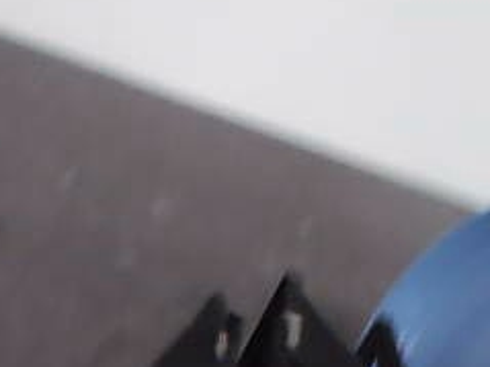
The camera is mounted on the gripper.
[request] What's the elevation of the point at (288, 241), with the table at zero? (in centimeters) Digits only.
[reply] 0
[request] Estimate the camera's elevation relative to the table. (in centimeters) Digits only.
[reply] 31
